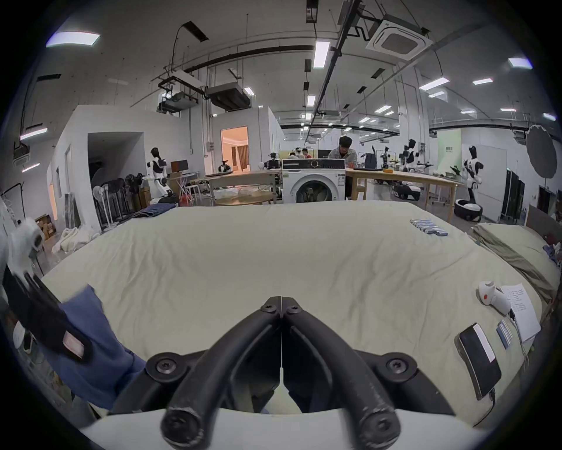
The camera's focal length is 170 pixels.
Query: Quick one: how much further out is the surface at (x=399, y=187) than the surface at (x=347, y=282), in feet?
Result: 10.1
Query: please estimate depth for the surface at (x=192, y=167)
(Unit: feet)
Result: 18.0
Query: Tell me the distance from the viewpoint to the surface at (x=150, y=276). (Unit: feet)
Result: 1.2
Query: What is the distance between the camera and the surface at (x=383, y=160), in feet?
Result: 18.1
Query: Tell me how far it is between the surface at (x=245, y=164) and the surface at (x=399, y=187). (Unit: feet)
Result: 18.3
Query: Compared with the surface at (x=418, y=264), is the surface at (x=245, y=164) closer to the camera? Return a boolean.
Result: false
